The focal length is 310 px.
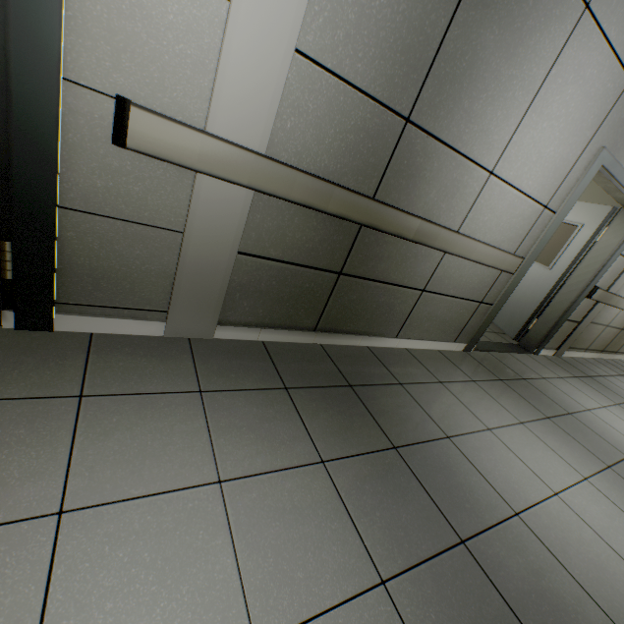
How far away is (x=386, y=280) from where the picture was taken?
97.5 inches

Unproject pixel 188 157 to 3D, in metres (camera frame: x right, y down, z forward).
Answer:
(-0.56, -0.70, 1.43)

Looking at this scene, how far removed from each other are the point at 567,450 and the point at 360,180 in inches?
103

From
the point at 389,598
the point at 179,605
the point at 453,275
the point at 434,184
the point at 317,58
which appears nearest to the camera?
the point at 179,605

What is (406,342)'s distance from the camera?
301 centimetres

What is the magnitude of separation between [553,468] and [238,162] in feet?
9.23

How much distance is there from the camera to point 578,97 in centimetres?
229

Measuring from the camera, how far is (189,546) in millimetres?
1027

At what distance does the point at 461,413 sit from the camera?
7.80 ft

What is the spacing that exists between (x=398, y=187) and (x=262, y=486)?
1.88 meters

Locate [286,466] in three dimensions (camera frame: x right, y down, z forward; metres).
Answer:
(-0.12, 0.70, 1.42)

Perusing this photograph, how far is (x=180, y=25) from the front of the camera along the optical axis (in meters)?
1.23

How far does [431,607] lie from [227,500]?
83 cm

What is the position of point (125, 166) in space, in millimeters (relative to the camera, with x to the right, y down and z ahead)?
(-826, -645, 1393)

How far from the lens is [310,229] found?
195cm

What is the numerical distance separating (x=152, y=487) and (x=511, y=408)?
9.33ft

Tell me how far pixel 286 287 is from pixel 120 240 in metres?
0.97

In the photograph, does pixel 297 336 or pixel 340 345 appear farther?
pixel 340 345

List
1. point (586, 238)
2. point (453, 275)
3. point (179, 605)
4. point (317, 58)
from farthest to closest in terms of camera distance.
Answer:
point (586, 238) > point (453, 275) > point (317, 58) > point (179, 605)

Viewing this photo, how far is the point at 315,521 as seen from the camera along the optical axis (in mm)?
1254

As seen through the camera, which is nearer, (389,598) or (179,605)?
(179,605)

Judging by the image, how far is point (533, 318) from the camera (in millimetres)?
4503

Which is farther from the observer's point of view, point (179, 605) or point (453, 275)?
point (453, 275)
